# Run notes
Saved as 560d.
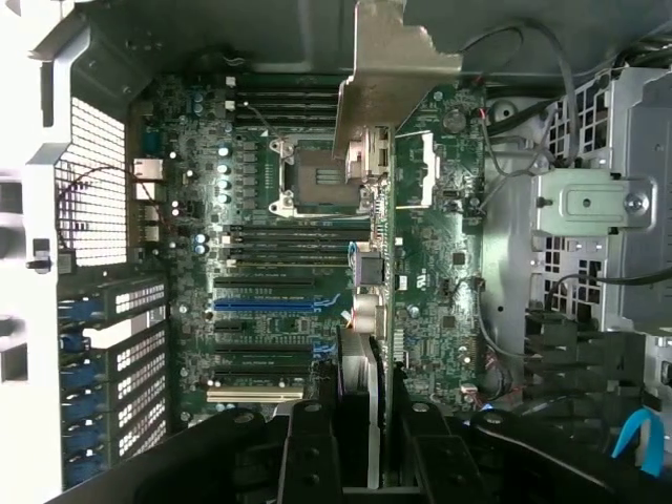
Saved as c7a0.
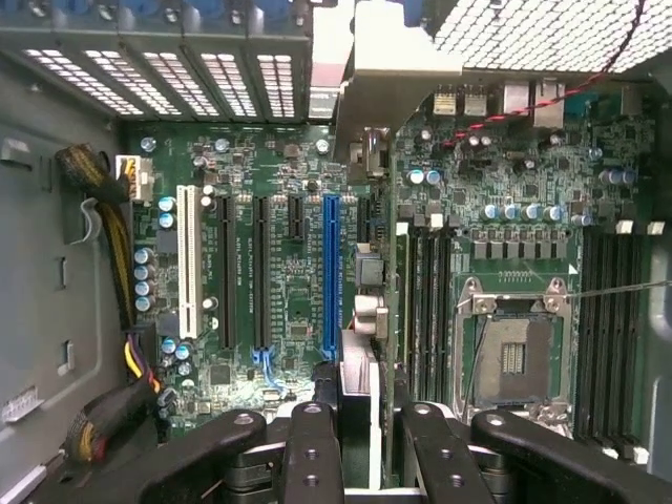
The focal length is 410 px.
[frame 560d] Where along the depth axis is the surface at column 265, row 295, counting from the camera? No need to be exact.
376 mm
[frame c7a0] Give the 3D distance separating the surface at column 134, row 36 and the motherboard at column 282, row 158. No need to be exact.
117 mm
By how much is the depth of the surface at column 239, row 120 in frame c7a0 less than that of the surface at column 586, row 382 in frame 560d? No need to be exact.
70 mm
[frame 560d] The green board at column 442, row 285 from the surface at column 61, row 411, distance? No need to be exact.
300 mm
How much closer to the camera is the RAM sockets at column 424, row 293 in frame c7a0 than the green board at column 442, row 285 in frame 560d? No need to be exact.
128 mm
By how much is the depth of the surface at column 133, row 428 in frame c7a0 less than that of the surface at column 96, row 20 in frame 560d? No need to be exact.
35 mm
